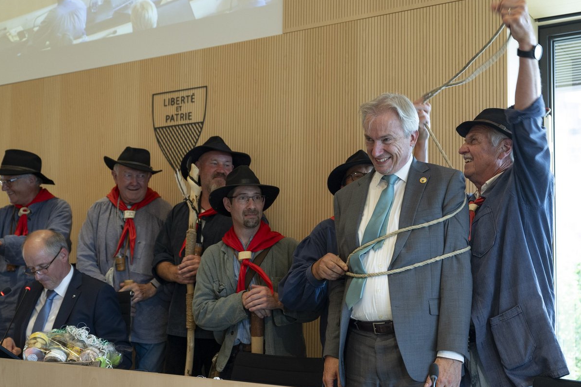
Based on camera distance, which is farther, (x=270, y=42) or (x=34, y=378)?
(x=270, y=42)

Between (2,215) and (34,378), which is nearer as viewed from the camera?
(34,378)

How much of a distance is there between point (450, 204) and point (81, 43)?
391 cm

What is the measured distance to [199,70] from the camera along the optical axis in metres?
4.77

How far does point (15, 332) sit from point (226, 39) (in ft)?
7.84

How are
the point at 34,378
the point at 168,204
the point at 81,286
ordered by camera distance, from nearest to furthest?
the point at 34,378 → the point at 81,286 → the point at 168,204

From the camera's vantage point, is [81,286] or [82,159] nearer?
[81,286]

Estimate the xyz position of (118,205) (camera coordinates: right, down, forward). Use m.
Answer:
(-1.12, 0.08, 4.32)

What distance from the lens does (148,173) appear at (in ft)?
14.4

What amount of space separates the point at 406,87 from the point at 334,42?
2.00 ft

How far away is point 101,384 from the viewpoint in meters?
2.26

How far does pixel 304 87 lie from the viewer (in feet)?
14.2

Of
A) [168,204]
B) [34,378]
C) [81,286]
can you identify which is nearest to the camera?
[34,378]

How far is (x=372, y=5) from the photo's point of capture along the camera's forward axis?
4.12m

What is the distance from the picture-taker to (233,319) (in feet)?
10.7

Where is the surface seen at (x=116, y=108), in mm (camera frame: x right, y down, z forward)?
(-1347, -657, 5133)

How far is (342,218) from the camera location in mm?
2802

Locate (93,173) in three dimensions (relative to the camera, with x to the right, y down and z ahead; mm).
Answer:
(-1547, -156, 5197)

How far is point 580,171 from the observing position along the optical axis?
3.73 meters

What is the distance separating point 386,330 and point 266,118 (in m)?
2.28

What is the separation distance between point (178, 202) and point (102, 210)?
23.8 inches

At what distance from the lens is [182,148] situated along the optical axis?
15.6 ft

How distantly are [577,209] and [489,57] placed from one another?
3.23 ft
